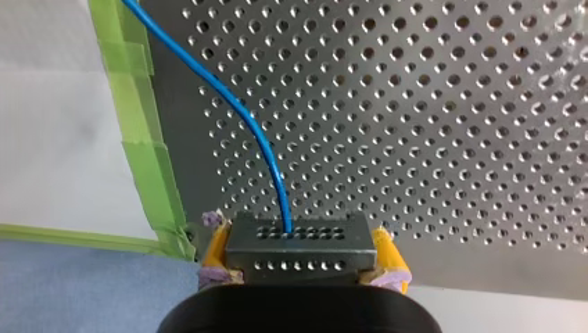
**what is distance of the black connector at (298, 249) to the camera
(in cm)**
11.9 centimetres

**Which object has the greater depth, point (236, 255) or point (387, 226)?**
point (387, 226)

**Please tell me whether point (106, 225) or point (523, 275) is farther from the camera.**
point (106, 225)

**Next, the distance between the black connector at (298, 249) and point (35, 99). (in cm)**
36.5 centimetres

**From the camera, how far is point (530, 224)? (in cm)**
35.2 centimetres

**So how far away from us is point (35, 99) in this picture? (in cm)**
38.0 centimetres

